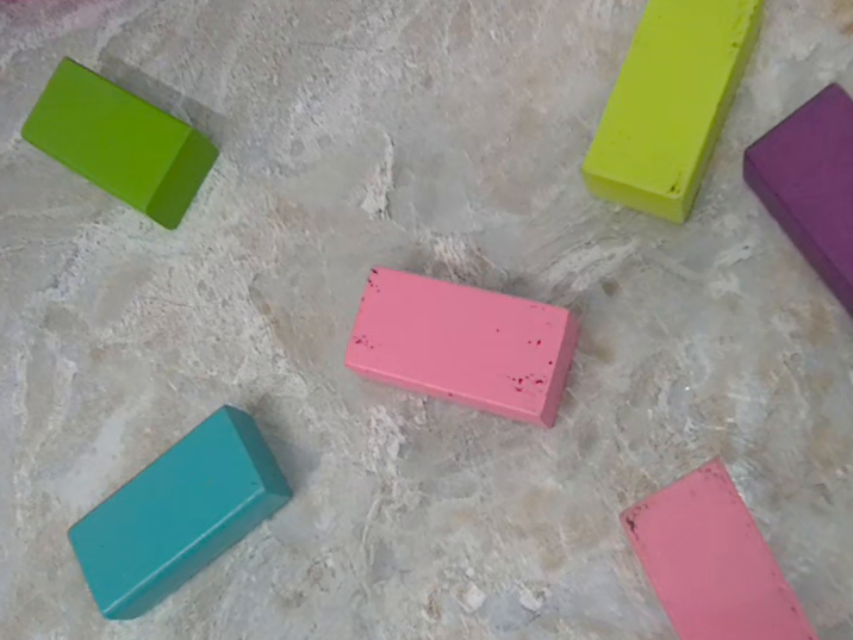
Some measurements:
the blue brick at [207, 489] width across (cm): 3.2
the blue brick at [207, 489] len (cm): 6.4
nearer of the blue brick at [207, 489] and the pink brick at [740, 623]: pink brick
